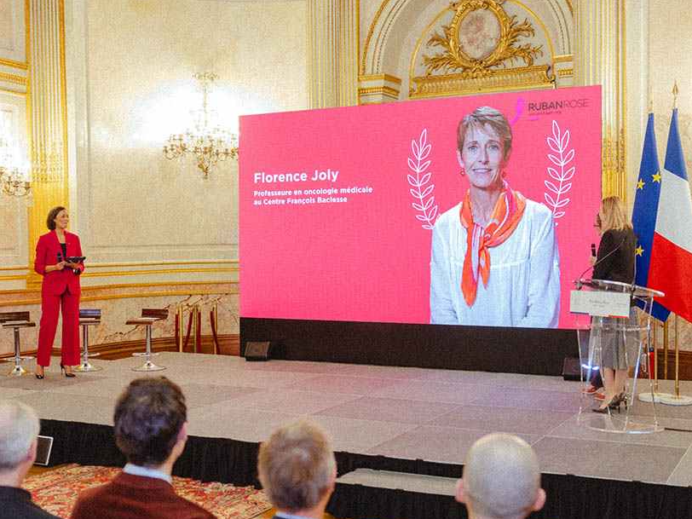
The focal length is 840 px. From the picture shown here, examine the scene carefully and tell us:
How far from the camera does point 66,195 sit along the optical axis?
987 cm

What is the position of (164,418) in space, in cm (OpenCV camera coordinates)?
(-49, 44, 230)

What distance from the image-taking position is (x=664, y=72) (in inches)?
328

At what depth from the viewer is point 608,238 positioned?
5.64 meters

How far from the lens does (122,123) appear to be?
10.5 m

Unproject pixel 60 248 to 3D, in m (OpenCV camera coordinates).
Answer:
(-2.61, -0.10, 7.80)

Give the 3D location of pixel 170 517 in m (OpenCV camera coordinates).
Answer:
(-0.44, 0.65, 2.11)

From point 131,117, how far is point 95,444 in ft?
18.9

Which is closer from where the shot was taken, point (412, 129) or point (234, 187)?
point (412, 129)

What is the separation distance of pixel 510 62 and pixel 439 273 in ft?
11.2

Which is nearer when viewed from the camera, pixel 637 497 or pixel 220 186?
pixel 637 497

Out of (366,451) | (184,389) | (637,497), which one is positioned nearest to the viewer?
(637,497)

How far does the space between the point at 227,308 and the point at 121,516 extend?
8.97 m

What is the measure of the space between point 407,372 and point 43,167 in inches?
194

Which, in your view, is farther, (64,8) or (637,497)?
(64,8)

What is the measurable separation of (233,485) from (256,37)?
7262mm

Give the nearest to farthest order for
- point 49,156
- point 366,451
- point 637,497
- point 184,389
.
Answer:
point 637,497 → point 366,451 → point 184,389 → point 49,156

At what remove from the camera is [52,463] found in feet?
19.6

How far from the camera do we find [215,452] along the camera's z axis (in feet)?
17.5

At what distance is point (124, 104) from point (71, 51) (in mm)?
883

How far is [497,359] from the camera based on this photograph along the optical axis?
767 centimetres

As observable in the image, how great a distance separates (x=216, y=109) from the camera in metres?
10.9

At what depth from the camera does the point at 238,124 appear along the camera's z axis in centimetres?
1069
